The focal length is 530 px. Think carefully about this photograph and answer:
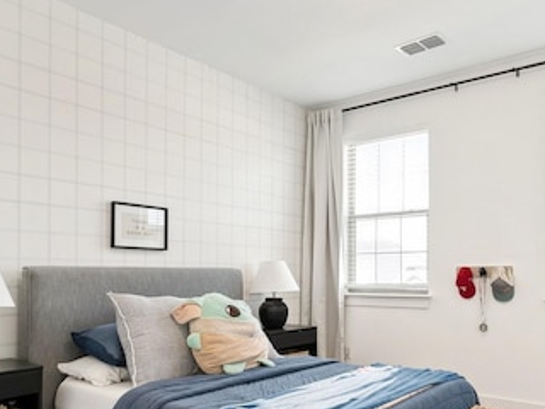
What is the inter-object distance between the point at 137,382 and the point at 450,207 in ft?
8.92

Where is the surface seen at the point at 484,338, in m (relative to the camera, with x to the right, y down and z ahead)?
(1.63, 1.02, 3.81)

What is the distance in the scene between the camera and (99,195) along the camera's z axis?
355 centimetres

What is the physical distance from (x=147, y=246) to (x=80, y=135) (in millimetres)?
807

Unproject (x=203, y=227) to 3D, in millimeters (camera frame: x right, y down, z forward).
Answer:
(-510, 189, 4150)

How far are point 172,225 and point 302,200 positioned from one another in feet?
4.93

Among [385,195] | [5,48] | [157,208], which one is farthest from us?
[385,195]

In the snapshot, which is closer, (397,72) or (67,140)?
(67,140)

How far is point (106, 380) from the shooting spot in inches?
110

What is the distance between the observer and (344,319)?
4.70 metres

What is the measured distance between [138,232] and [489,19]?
267cm

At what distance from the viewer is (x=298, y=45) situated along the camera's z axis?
3.86m

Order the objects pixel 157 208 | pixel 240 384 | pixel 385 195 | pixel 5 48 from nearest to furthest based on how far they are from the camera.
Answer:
pixel 240 384, pixel 5 48, pixel 157 208, pixel 385 195

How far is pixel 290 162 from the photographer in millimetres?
4982

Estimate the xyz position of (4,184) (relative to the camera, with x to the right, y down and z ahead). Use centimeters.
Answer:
(-144, -9, 312)

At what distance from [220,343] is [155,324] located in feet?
1.19

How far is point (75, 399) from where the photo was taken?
278cm

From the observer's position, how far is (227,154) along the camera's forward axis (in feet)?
14.4

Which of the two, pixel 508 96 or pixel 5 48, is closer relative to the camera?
pixel 5 48

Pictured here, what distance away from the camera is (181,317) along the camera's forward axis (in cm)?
297

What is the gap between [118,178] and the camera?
3653 millimetres

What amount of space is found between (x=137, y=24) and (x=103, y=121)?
0.67 m

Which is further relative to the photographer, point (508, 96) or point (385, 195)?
point (385, 195)
